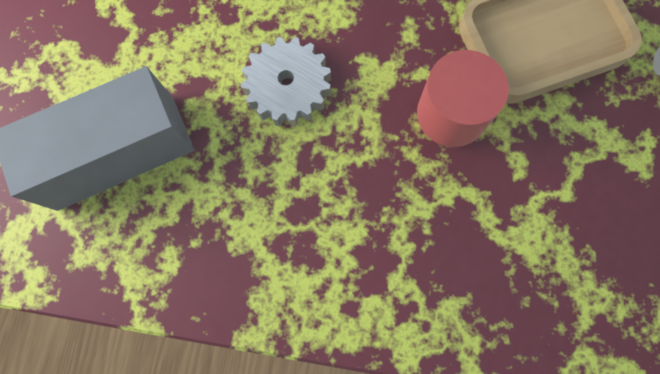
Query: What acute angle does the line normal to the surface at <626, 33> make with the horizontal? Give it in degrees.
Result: 2
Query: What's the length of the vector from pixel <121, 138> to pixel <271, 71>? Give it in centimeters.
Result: 10
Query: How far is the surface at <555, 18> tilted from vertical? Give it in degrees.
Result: 90
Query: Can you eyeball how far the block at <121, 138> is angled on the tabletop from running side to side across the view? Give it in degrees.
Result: 25
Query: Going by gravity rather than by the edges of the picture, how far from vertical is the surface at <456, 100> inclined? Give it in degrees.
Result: 90
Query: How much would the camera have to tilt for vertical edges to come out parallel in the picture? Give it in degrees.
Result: 77
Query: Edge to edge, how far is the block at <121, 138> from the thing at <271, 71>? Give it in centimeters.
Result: 4
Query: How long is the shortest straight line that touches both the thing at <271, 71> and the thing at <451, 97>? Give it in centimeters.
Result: 6
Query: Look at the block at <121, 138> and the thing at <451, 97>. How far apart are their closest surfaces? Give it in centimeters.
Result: 14
